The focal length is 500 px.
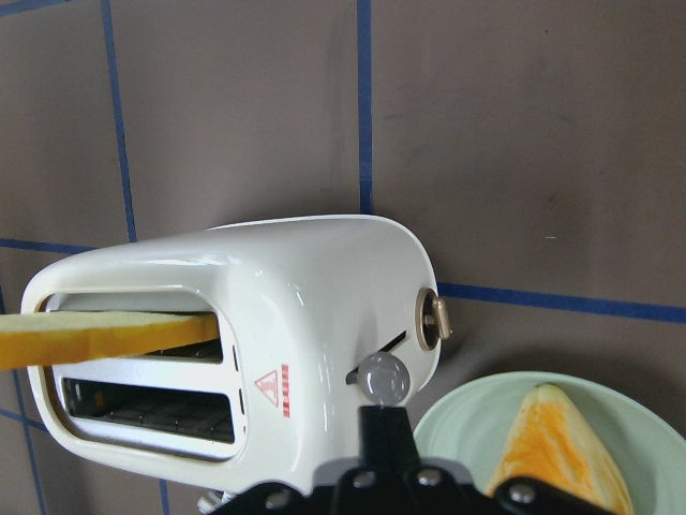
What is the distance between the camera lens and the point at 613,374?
31.4 cm

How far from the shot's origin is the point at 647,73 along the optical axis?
0.894 ft

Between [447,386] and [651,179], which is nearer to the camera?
[651,179]

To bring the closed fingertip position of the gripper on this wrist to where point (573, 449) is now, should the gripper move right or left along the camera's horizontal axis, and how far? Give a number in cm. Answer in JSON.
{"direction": "right", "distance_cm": 12.7}

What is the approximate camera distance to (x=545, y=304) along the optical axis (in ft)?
1.062

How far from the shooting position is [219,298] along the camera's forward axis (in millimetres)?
228

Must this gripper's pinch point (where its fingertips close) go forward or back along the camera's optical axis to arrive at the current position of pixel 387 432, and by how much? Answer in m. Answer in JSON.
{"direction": "back", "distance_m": 0.022}

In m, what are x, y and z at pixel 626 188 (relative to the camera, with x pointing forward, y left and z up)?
(0.289, -0.164, 0.040)

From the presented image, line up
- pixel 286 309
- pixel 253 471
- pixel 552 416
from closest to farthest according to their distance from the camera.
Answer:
1. pixel 286 309
2. pixel 253 471
3. pixel 552 416

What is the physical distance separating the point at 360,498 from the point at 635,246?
0.258m

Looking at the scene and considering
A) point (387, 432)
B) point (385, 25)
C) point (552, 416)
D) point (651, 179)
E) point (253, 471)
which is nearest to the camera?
point (387, 432)

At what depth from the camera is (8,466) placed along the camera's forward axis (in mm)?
698

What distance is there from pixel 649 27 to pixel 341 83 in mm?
187

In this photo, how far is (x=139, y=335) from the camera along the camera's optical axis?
22.0cm

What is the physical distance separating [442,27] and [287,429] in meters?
0.255

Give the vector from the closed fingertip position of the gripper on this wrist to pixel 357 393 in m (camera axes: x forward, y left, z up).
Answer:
(0.067, 0.006, -0.004)

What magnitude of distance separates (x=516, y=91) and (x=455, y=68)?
4.1cm

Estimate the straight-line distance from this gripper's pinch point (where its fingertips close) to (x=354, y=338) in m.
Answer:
0.072

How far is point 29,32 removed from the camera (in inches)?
18.86

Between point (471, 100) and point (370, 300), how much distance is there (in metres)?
0.155

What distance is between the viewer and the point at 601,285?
0.307 meters

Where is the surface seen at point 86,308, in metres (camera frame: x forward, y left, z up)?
(0.279, 0.145, -0.029)

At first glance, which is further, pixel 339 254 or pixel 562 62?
pixel 562 62

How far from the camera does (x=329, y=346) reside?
0.215m

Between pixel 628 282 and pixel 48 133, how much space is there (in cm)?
52.7

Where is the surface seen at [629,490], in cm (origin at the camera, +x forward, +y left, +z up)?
(32.4, -18.6, -15.2)
